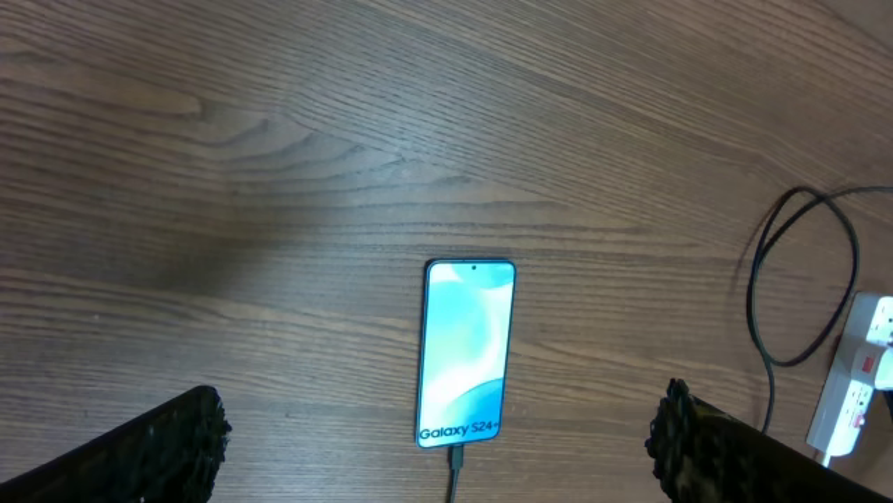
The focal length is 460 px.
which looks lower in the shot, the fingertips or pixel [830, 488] pixel [830, 488]
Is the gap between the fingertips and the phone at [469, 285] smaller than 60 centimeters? yes
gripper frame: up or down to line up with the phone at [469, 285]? down
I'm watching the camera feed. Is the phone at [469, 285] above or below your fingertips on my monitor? above
